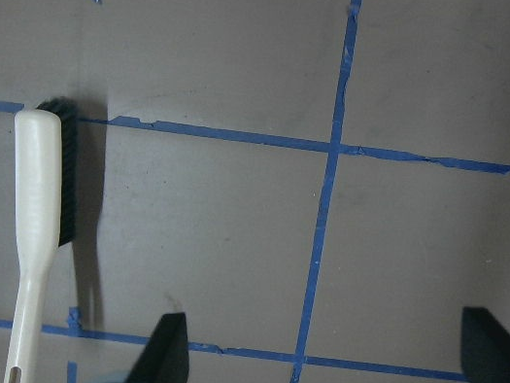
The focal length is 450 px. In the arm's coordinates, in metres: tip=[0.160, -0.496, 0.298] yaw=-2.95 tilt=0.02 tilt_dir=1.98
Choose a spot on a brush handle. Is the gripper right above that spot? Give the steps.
Brush handle: at (38, 126)
Where the gripper would land: (299, 178)
Error right in the picture: about -0.228 m
Error up in the picture: about 0.060 m
Picture right, in the arm's axes = (cos(yaw), sin(yaw)) = (cos(-2.95), sin(-2.95)) = (-0.982, -0.190)
Picture up, in the arm's axes = (-sin(yaw), cos(yaw)) = (0.190, -0.982)
Move = error right * picture right + error up * picture up = -0.228 * (-0.982, -0.190) + 0.060 * (0.190, -0.982) = (0.235, -0.016) m
Target = tip + move = (0.160, -0.496) + (0.235, -0.016) = (0.395, -0.512) m
Length of the move = sqrt(0.235^2 + (-0.016)^2) = 0.236 m
Lined up (within 0.02 m)? 0.236 >= 0.02, so no
